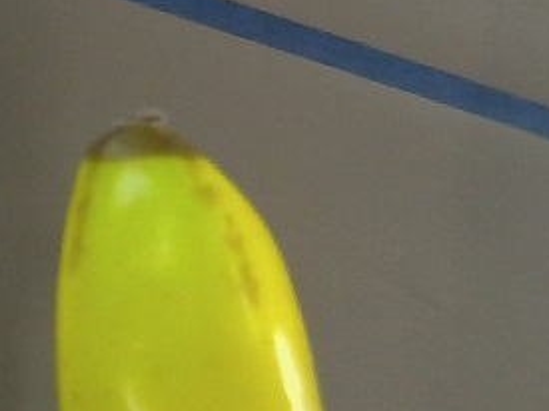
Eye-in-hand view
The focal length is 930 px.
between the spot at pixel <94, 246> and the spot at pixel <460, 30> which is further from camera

That's the spot at pixel <460, 30>.

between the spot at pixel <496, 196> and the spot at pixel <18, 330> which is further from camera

That's the spot at pixel <496, 196>.

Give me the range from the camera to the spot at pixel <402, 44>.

The spot at pixel <402, 44> sits about 11.4 in away.

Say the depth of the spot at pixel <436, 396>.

About 11.3 in from the camera.

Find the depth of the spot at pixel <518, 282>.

Depth: 11.7 in.

